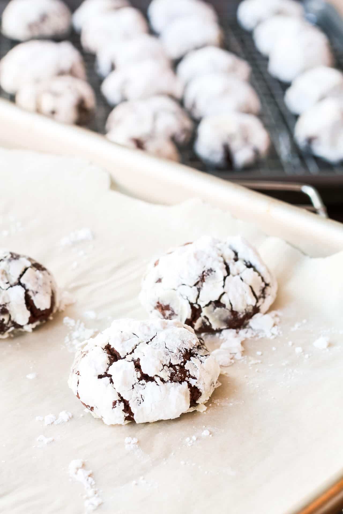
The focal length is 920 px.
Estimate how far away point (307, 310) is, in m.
0.346
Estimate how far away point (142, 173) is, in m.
0.401
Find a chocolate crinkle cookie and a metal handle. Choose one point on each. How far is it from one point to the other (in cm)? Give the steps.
Chocolate crinkle cookie: pixel (143, 371), depth ≈ 30.3 cm
Metal handle: pixel (291, 187), depth ≈ 42.8 cm
Offset across the image ≈ 9.6 cm
Depth offset = 42.8 - 30.3 = 12.5 cm
Total distance = sqrt(offset across the image^2 + depth offset^2) = sqrt(9.6^2 + 12.5^2) = 15.8 cm
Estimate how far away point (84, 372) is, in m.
0.305
